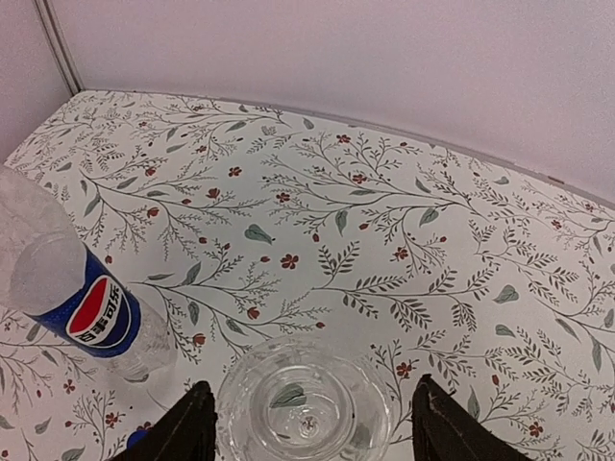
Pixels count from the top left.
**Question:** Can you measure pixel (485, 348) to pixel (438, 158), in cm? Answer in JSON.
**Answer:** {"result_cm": 24.4}

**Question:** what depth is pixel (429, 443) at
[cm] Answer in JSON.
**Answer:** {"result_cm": 7.7}

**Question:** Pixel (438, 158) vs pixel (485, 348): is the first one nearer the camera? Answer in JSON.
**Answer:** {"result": false}

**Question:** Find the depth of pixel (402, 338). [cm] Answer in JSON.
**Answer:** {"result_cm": 25.8}

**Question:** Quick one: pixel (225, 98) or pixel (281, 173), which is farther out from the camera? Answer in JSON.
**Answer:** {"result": "pixel (225, 98)"}

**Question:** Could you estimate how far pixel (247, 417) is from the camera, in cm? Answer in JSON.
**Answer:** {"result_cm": 22.1}

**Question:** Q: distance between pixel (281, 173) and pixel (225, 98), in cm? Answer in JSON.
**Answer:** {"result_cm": 21.8}

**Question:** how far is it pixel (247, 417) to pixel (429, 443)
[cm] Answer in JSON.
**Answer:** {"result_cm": 18.5}

